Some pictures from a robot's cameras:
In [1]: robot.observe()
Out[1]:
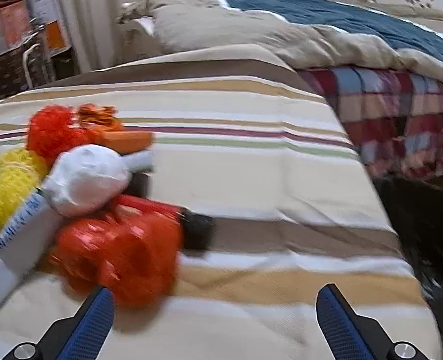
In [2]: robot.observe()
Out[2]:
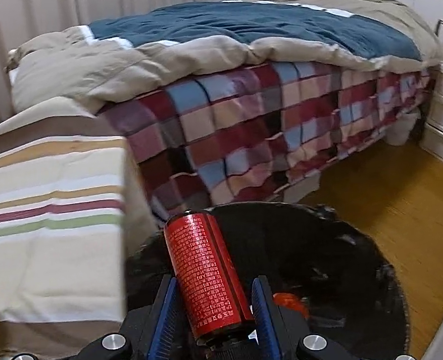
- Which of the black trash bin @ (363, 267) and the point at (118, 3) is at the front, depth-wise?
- The black trash bin @ (363, 267)
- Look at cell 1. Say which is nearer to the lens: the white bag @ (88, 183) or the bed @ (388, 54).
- The white bag
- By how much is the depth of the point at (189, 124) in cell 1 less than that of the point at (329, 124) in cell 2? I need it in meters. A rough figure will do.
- 0.54 meters
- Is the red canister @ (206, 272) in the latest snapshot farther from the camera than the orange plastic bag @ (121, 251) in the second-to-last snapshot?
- No
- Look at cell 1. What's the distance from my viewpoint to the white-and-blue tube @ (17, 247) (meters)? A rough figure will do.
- 0.15 meters
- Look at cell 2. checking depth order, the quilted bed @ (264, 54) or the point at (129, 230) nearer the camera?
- The point at (129, 230)
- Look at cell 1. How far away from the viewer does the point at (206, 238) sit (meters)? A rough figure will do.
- 0.18 meters
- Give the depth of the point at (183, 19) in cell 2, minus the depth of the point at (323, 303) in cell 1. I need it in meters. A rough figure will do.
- 1.04 meters
